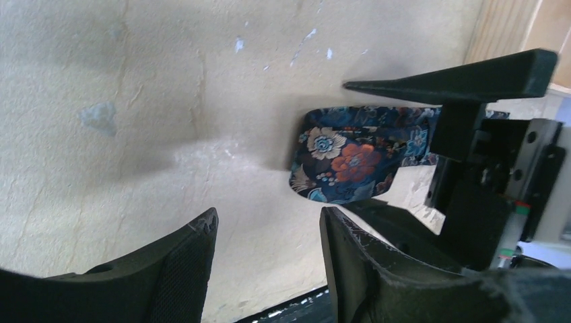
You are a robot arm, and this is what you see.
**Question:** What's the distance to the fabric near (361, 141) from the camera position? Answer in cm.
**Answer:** 18.5

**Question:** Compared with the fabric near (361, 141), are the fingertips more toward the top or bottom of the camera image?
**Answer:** bottom

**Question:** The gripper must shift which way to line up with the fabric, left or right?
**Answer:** right

